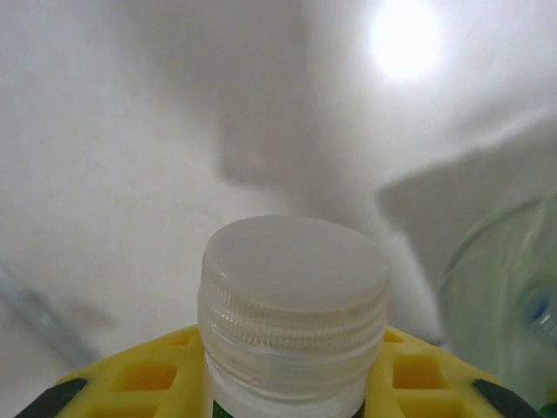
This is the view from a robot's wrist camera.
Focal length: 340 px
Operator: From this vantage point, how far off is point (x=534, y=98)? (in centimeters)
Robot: Measured from the camera, point (x=534, y=98) is 35.7 cm away.
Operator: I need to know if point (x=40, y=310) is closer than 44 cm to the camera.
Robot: nope
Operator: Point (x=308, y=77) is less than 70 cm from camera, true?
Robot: yep
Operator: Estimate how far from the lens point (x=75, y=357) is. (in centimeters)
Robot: The image puts point (x=75, y=357) at a depth of 82.4 cm.
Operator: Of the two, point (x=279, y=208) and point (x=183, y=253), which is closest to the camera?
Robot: Of point (x=279, y=208) and point (x=183, y=253), the shallower in depth is point (x=279, y=208).
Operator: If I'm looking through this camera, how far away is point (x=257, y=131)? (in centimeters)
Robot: In this image, the depth of point (x=257, y=131) is roughly 43.5 cm.
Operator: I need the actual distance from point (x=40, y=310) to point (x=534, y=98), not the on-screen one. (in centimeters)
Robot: Between point (x=40, y=310) and point (x=534, y=98), the distance is 97.4 cm.
